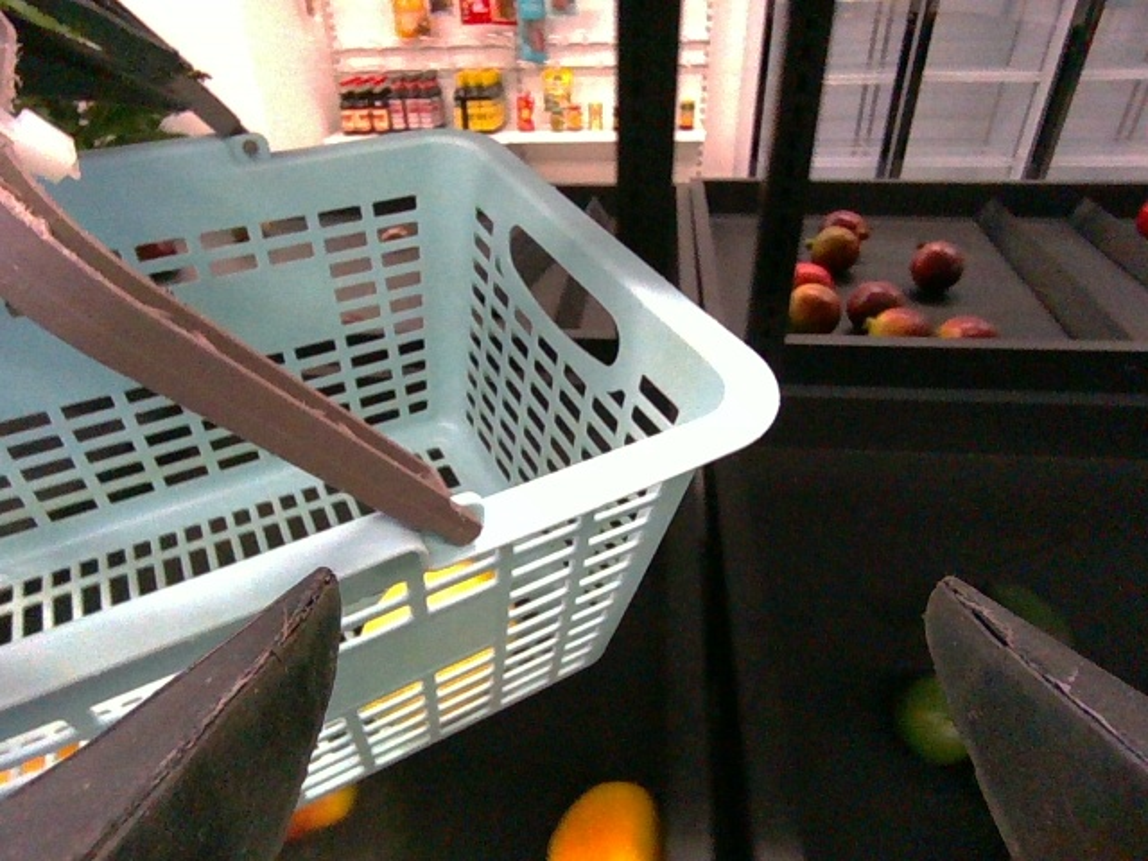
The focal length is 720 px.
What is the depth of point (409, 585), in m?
0.203
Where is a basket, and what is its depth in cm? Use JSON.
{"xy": [361, 260], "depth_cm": 42.3}
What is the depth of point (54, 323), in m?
0.113
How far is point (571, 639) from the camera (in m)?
0.320
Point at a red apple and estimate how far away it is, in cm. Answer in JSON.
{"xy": [815, 313], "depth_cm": 86.7}
